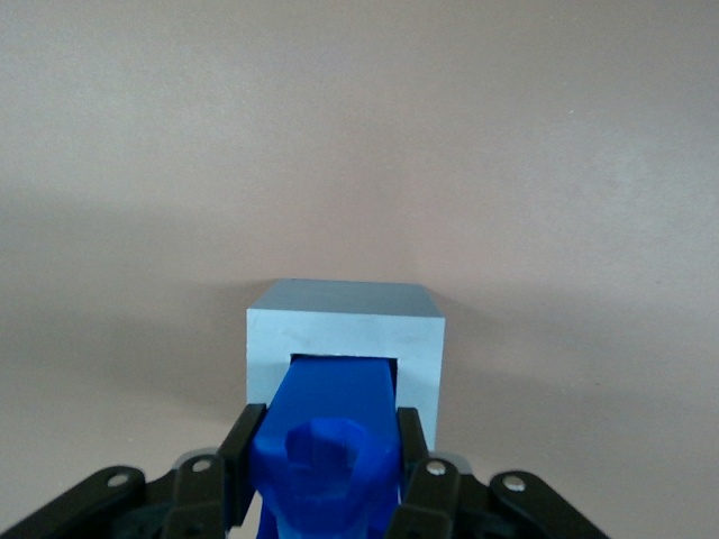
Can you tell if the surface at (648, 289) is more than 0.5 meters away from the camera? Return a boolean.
False
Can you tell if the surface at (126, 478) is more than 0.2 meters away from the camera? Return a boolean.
False
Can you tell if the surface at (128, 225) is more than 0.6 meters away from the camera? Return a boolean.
False
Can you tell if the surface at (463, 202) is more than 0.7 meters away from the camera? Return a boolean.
False
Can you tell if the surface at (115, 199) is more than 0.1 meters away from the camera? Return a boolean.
True
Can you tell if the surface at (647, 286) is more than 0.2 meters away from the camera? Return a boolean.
True
